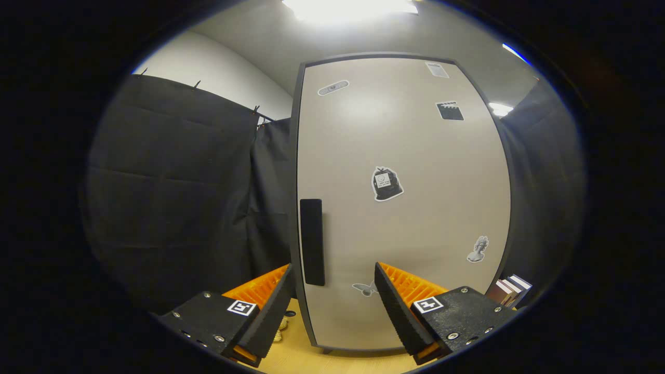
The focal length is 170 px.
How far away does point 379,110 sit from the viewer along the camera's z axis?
211mm

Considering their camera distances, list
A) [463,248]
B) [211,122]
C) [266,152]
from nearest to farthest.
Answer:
1. [463,248]
2. [211,122]
3. [266,152]

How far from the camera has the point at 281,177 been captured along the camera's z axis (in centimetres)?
111.0

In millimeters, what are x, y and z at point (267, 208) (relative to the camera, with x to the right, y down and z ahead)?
(-452, 106, 1046)

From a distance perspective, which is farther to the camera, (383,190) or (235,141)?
(235,141)

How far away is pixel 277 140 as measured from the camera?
1202 millimetres

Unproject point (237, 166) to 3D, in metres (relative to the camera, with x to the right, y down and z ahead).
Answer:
(-0.728, -0.229, 1.077)

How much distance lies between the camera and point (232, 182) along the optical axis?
3.371ft

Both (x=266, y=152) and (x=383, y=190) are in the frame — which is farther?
(x=266, y=152)

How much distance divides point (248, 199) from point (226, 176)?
0.249 m

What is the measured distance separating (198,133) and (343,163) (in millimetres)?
1086

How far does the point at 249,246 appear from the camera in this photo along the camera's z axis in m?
1.016

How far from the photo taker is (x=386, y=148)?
20.4 centimetres

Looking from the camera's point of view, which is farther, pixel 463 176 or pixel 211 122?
pixel 211 122

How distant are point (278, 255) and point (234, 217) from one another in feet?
1.348

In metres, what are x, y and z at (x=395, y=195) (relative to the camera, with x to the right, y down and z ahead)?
(0.070, 0.002, 0.198)

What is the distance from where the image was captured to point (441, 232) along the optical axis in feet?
0.583

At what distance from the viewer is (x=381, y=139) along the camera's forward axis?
0.680 feet

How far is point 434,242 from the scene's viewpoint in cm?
17.9

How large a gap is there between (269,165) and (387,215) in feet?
3.692

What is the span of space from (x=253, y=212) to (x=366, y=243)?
104.6 cm

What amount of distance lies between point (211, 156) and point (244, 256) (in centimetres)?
80.3

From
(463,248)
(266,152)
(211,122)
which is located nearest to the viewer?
(463,248)
